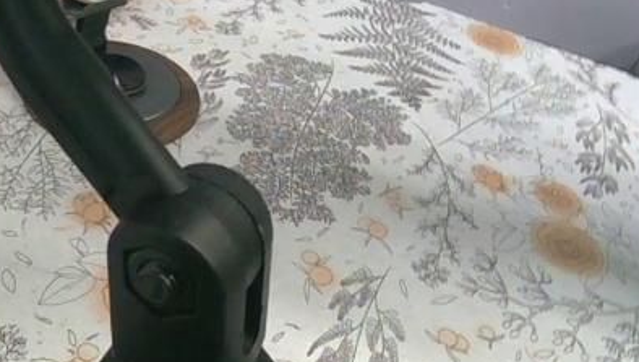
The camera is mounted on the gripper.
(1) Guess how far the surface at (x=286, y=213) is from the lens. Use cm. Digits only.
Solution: 33.7
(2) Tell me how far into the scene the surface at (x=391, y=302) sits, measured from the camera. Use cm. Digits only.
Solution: 31.3
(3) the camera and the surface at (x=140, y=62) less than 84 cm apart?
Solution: yes
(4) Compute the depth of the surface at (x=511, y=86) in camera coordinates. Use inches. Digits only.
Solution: 19.6
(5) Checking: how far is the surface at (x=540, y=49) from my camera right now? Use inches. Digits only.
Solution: 22.0
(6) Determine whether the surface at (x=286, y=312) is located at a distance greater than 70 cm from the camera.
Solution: no
